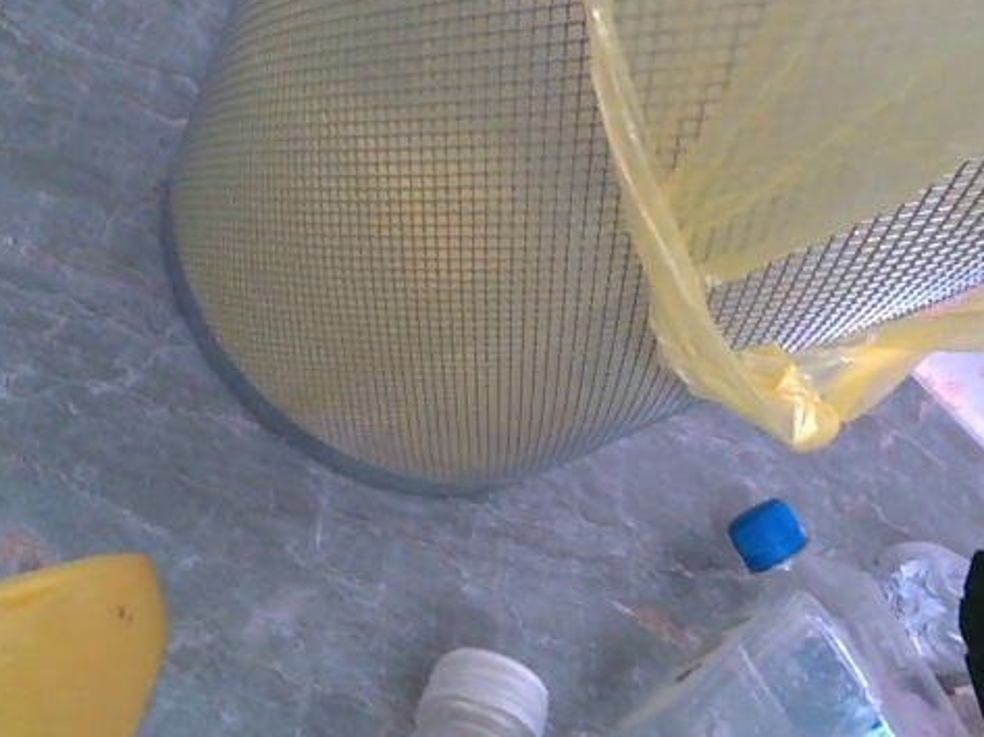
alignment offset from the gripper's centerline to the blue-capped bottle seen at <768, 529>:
right: 9.5 centimetres, then down: 18.2 centimetres
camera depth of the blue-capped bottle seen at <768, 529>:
36.3 centimetres
